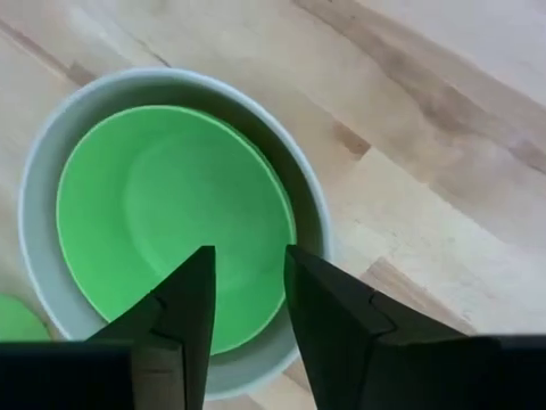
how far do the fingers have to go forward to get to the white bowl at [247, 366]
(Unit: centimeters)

3.5 centimeters.

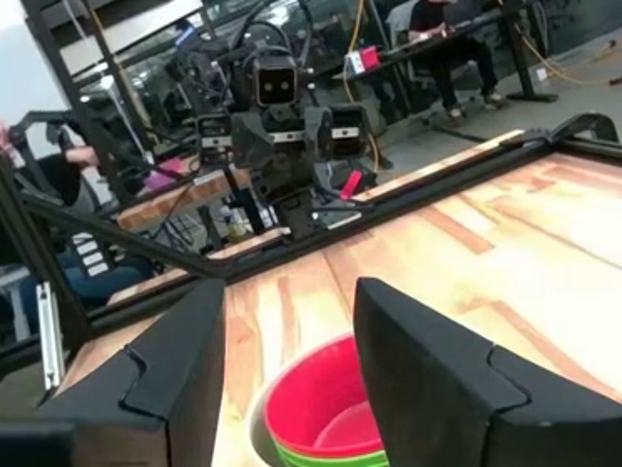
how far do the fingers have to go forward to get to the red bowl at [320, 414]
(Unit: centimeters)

17.7 centimeters.

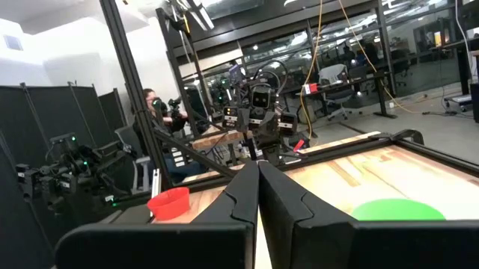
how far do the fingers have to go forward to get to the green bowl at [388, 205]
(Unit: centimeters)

22.5 centimeters.

